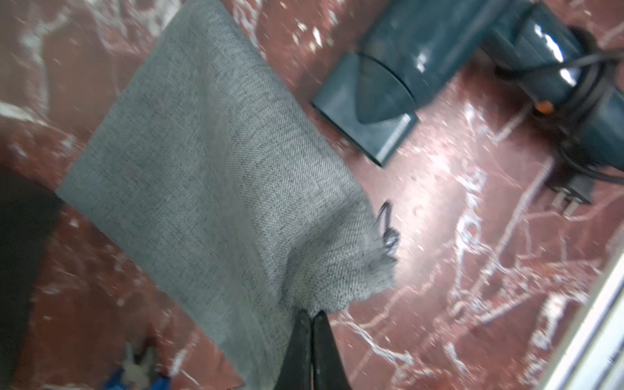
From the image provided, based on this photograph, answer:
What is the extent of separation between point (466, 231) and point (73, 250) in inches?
14.50

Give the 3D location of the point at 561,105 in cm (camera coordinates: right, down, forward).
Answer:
(17.5, -5.8, 15.2)

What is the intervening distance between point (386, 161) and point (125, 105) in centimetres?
21.3

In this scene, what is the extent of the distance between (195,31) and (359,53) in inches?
4.88

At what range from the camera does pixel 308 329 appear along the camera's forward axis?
0.261 ft

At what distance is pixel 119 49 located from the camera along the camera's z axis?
18.3cm

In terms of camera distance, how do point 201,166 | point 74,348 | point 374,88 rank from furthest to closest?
point 74,348 > point 201,166 > point 374,88

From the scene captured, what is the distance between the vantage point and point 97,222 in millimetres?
197

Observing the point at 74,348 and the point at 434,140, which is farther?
the point at 74,348

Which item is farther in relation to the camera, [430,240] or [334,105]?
[430,240]

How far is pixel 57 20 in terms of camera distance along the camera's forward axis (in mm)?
182

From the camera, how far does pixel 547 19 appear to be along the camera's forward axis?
13.5 centimetres

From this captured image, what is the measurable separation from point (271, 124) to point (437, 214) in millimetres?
160

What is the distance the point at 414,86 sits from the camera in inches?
5.14

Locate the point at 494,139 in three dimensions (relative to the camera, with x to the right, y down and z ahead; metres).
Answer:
(0.156, -0.043, 0.185)

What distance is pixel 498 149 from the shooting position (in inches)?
7.33

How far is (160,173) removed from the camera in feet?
0.606

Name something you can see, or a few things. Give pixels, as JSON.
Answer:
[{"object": "pouch", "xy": [209, 175]}]
